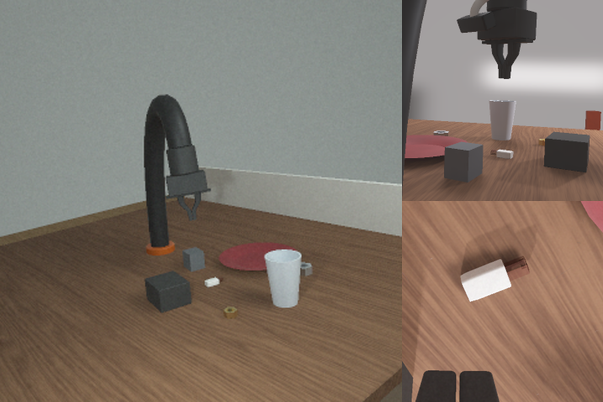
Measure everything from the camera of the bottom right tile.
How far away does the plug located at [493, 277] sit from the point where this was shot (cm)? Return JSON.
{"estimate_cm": 24.8}
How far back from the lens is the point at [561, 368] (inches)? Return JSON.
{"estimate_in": 12.4}
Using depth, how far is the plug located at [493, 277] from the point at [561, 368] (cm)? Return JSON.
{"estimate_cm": 11.5}
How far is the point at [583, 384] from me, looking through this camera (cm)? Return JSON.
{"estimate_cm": 32.9}
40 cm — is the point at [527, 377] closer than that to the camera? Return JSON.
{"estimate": true}
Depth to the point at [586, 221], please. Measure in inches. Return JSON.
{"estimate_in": 10.0}
